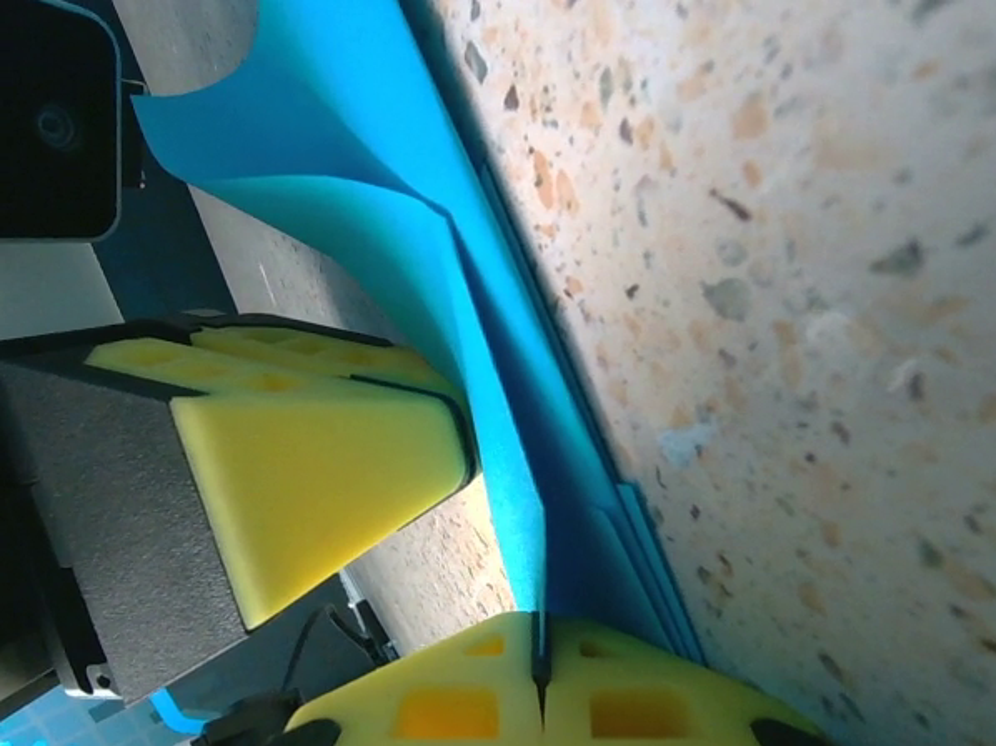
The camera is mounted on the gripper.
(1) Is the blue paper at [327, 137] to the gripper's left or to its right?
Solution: left
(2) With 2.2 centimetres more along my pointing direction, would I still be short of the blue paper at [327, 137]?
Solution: yes
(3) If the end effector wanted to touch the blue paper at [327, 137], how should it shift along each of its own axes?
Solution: 3.5 centimetres left, 6.5 centimetres up, 4.5 centimetres forward
